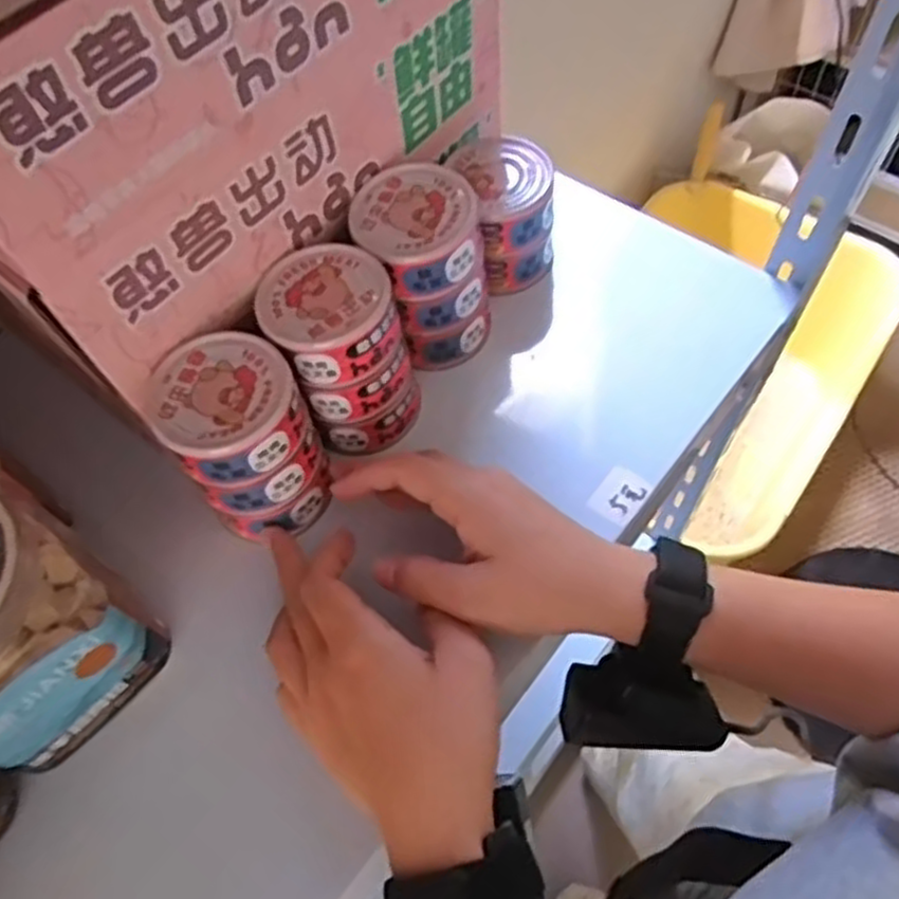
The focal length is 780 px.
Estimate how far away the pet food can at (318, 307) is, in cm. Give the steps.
Edge pixels: (255, 317), (399, 318)
Real size ≈ 7.0 cm
Size in pixels = √((399 - 255)² + (318 - 317)²) = 144 px
Depth = focal length × real size / size in pixels = 780 × 7.0 / 144 = 37.9 cm
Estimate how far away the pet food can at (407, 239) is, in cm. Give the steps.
Edge pixels: (415, 162), (415, 299)
Real size ≈ 7.0 cm
Size in pixels = 299 - 162 = 137 px
Depth = focal length × real size / size in pixels = 780 × 7.0 / 137 = 39.9 cm
